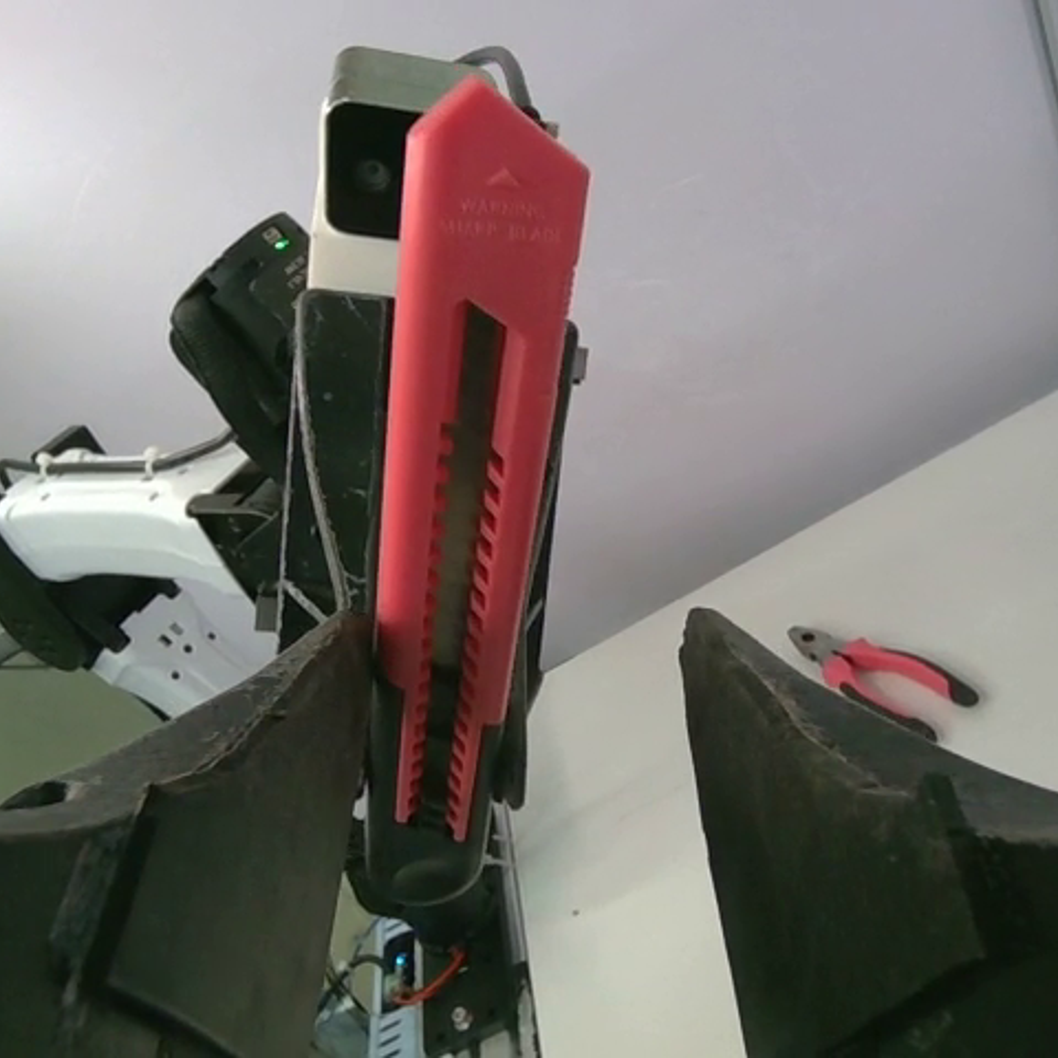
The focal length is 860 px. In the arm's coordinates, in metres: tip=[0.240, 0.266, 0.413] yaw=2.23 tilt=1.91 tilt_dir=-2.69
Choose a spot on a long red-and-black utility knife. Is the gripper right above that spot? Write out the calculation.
Long red-and-black utility knife: pixel (492, 192)
Spot straight below the gripper: (525, 625)
Gap right in the image ≈ 0.033 m (measured in the arm's xy plane; from this camera angle, the point appears left of the landing spot)
Gap up in the image ≈ -0.014 m (measured in the arm's xy plane; from this camera angle, the point appears above the landing spot)
Image right, in the arm's axes = (cos(yaw), sin(yaw)) = (cos(2.23), sin(2.23)) = (-0.612, 0.790)
Image up, in the arm's axes = (-sin(yaw), cos(yaw)) = (-0.790, -0.612)
Move = gap right * image right + gap up * image up = 0.033 * (-0.612, 0.790) + (-0.014) * (-0.790, -0.612) = (-0.009, 0.035) m
New position = tip + move = (0.240, 0.266) + (-0.009, 0.035) = (0.231, 0.301) m
Distance to move = sqrt((-0.009)^2 + 0.035^2) = 0.036 m
Lined up (within 0.02 m)? 0.036 >= 0.02, so no
